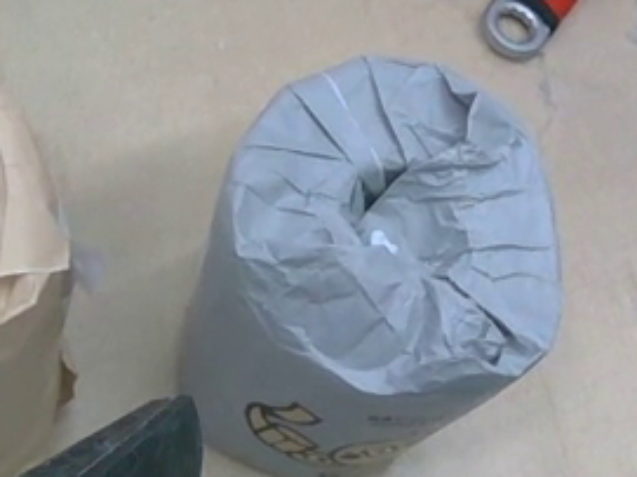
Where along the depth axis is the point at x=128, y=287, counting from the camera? ~38.8 cm
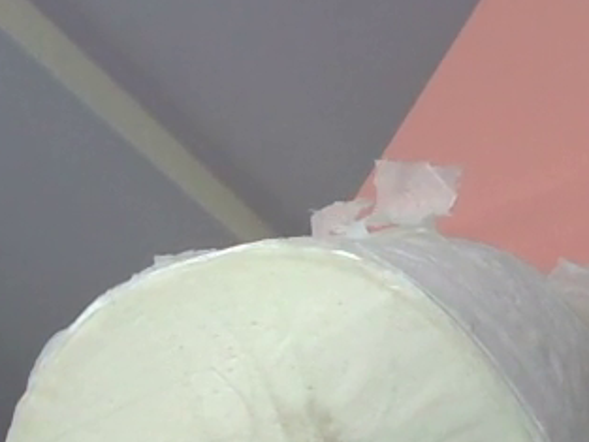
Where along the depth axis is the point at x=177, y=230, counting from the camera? ~70.6 cm
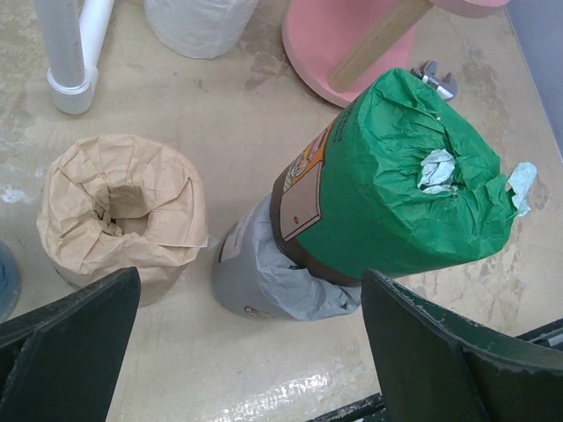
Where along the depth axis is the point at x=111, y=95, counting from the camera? ~37.6 cm
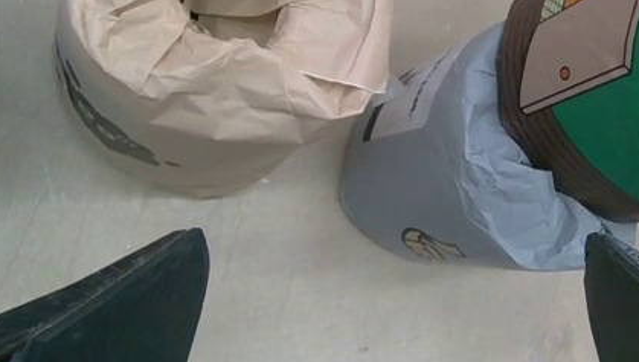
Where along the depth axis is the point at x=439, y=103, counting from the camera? ~26.1 cm
